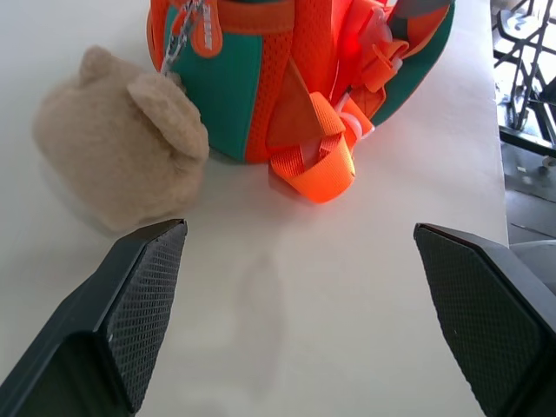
Find the distance between pixel 481,157 and the camera. Reply in plain English.
33.6 centimetres from the camera.
Find the distance between pixel 491,266 and the camera. Reply in plain English.
7.0 centimetres from the camera.
Find the distance between pixel 248,16 and the camera. Reply in plain English.
16.5 centimetres from the camera.
Find the distance between pixel 481,274 and the camera. Reply in plain English.
7.2 centimetres from the camera.
Find the distance between pixel 295,208 and the camera. Reply in plain English.
25.4 centimetres from the camera.
Find the distance between pixel 124,392 and the camera. Reply in plain English.
6.3 centimetres from the camera.
